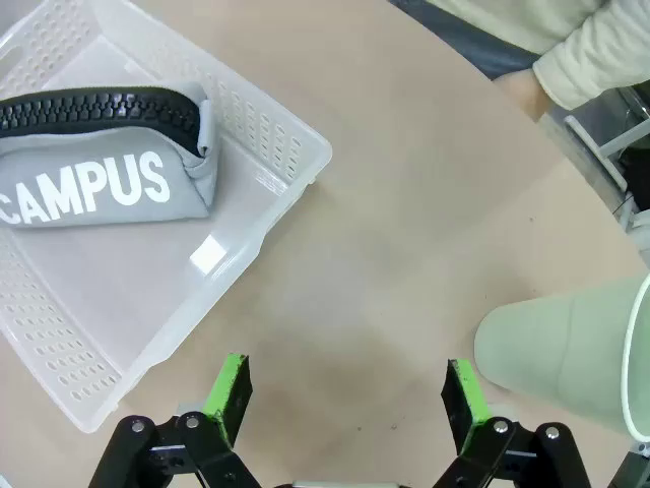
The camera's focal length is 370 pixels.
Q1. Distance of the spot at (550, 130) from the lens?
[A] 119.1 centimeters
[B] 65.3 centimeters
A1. [A] 119.1 centimeters

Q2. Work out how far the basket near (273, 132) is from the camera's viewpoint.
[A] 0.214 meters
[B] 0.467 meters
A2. [A] 0.214 meters

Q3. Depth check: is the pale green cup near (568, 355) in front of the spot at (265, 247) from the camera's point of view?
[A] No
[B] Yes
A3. [B] Yes

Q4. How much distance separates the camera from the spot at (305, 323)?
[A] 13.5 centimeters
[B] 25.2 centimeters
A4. [B] 25.2 centimeters

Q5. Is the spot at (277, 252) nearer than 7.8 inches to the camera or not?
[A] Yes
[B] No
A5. [B] No

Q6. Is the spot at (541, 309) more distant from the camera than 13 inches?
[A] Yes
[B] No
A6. [B] No

